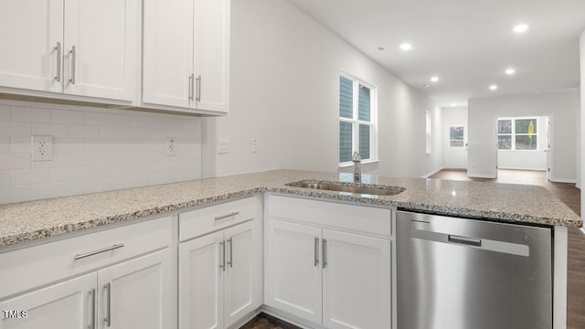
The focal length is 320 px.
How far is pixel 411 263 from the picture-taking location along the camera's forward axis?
155cm

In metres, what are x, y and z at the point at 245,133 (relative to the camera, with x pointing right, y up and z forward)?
(-0.41, 0.27, 2.79)

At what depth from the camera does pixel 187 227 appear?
1542 millimetres

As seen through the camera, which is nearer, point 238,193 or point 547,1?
point 238,193

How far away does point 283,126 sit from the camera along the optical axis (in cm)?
330

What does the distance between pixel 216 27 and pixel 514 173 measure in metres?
12.6

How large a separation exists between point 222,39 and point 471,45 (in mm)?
4257

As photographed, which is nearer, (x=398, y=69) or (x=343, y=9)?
(x=343, y=9)

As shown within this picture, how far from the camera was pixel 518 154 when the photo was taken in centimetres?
1243

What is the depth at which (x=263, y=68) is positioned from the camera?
3006 millimetres

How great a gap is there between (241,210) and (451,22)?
3639mm

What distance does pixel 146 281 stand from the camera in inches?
53.7

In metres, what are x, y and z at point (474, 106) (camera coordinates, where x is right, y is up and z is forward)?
(6.00, 1.91, 10.52)

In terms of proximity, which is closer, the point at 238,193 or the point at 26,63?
the point at 26,63

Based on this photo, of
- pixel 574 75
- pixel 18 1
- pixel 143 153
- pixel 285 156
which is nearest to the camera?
pixel 18 1

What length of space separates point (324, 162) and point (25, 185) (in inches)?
119

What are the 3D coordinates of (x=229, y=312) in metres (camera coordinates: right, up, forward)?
(-0.35, -0.83, 1.80)

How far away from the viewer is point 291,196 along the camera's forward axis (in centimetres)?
194

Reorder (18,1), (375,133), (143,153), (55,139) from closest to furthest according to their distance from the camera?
(18,1), (55,139), (143,153), (375,133)

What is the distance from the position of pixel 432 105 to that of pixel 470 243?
10.9m

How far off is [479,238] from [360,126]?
4.06m

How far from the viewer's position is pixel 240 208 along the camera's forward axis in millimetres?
1873

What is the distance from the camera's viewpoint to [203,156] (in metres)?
2.39
